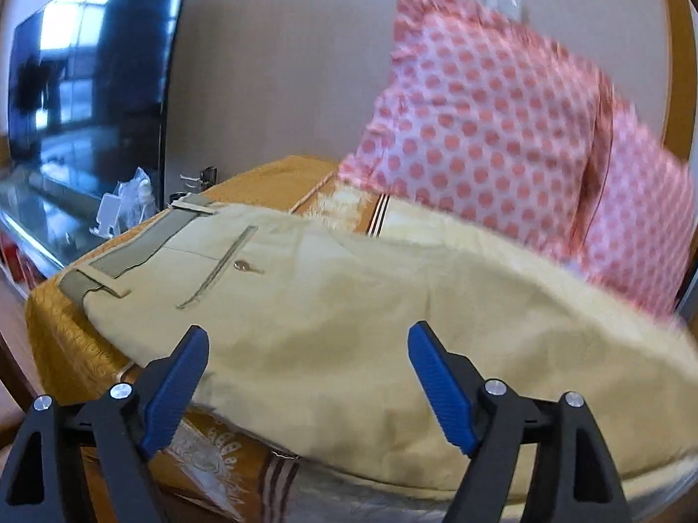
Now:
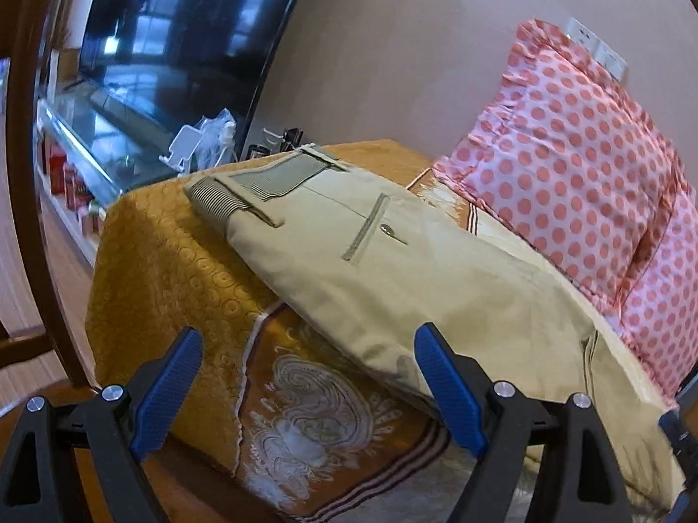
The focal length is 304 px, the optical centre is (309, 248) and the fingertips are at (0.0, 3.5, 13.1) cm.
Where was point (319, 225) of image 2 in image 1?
[168, 283]
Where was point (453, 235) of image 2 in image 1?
[331, 246]
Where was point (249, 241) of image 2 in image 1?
[95, 317]
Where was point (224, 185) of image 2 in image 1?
[83, 273]
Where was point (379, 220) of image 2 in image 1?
[235, 257]
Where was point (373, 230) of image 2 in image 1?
[224, 270]
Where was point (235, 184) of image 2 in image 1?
[92, 269]
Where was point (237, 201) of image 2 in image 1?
[91, 284]
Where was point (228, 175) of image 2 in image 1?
[90, 262]
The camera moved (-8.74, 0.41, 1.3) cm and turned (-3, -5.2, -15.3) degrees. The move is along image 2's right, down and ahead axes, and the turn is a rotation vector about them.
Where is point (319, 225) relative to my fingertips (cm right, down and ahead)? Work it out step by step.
Same point in image 1: (168, 283)
Lens distortion: too large to triangulate
Depth by eye: about 18.1 cm
Right of the camera = (x - centre x) * depth / focal length = (319 - 309) * 18.1 / 304 = 0.6 cm
Down from the camera = (y - centre y) * depth / focal length = (225 - 248) * 18.1 / 304 = -1.4 cm
From the fingertips = (right, down, depth) - fingertips = (0.6, -1.4, 18.1) - (0.0, 3.5, 13.1) = (0.6, -4.9, 5.0) cm
Between the fingers? no
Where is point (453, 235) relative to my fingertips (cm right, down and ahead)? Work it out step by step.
Same point in image 1: (331, 246)
Lens distortion: too large to triangulate
Depth by eye: about 25.3 cm
Right of the camera: about 13.0 cm
Down from the camera: about -1.1 cm
From the fingertips = (right, down, depth) - fingertips = (13.0, -1.1, 25.3) - (0.0, 3.5, 13.1) = (13.0, -4.6, 12.2) cm
Between the fingers? no
